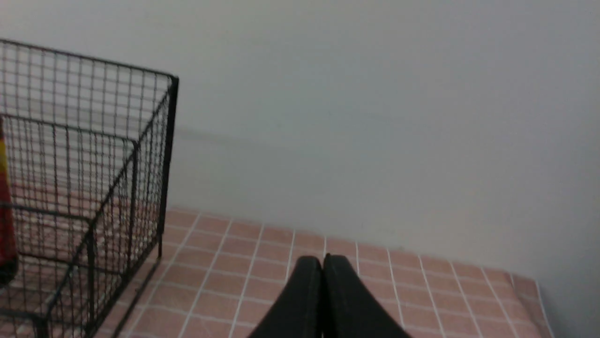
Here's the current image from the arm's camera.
point 326,149 z-depth = 23.6 in
range point 408,161 to point 64,265 = 17.9 in
point 528,50 depth (from camera) = 20.4 in
depth to point 140,288 = 19.3 in
point 408,161 depth value = 23.5 in
point 563,143 depth value = 22.3 in
